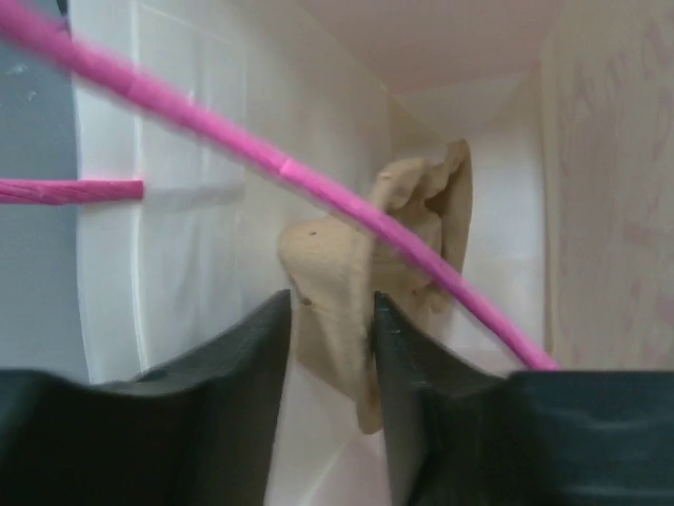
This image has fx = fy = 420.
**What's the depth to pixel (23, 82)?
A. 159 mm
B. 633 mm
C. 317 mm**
C

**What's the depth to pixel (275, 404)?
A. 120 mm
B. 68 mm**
A

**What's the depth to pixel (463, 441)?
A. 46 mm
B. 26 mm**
A

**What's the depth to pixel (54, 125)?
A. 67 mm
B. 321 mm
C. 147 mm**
B

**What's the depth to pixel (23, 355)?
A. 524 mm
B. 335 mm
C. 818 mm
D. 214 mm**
B

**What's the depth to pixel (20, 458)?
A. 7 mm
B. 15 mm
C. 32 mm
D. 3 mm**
C

